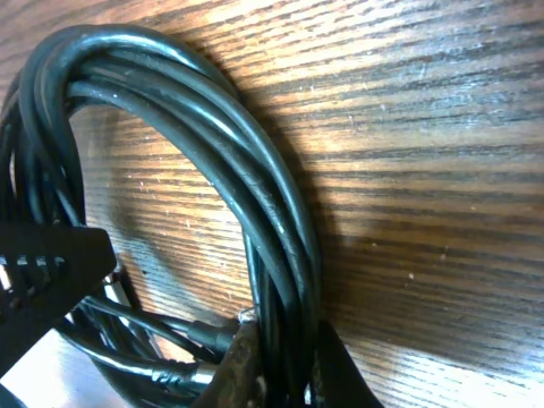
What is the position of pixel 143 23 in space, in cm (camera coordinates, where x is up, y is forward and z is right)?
(4.6, 9.5, -3.2)

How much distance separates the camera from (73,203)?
0.425 ft

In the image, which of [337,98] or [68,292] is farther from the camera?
[68,292]

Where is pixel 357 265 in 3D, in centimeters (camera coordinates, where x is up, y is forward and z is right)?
(-1.5, 8.5, 2.0)

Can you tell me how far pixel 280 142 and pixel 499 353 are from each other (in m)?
0.065

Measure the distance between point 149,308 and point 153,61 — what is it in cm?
11.2

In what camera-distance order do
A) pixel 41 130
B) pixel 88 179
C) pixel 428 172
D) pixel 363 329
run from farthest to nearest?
pixel 88 179 > pixel 41 130 > pixel 363 329 > pixel 428 172

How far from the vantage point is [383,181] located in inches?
2.85

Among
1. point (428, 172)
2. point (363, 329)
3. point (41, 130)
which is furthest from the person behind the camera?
point (41, 130)

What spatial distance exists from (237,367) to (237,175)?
4.0cm

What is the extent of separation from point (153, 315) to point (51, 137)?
0.068 meters

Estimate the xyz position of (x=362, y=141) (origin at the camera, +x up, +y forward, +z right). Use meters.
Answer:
(0.013, 0.072, 0.018)

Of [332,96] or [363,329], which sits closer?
[332,96]

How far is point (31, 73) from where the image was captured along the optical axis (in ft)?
0.363

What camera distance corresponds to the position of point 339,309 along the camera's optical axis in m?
0.095

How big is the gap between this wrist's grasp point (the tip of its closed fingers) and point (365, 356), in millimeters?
19

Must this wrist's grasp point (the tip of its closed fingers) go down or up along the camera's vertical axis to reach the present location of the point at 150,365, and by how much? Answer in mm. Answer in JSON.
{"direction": "down", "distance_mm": 19}

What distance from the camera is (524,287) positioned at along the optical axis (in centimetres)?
6.4

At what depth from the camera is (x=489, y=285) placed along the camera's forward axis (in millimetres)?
68

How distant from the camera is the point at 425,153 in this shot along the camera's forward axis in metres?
0.065

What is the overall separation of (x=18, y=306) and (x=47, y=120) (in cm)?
5.3

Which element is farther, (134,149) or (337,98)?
(134,149)

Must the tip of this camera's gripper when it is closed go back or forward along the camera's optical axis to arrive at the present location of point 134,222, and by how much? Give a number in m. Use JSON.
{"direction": "forward", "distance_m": 0.045}

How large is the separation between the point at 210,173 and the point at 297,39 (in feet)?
0.111

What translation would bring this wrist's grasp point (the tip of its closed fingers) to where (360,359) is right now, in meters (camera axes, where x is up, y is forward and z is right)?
(-0.008, 0.003, 0.017)

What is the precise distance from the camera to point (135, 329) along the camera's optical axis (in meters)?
0.148

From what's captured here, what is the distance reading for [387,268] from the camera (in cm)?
8.1
